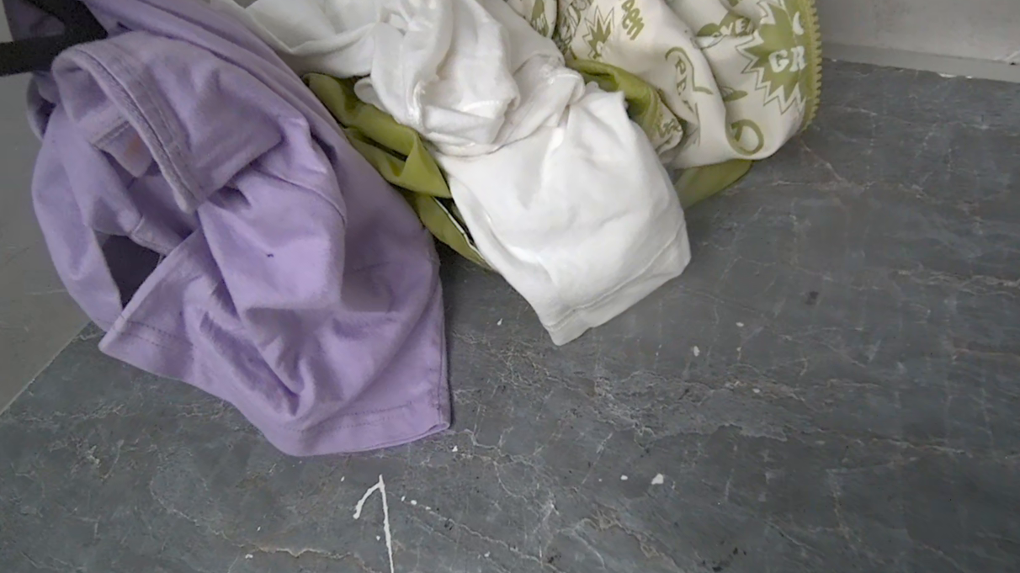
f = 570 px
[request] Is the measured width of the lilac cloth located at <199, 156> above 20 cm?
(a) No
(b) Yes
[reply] a
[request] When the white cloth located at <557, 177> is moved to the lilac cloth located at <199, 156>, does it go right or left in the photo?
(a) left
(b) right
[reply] a
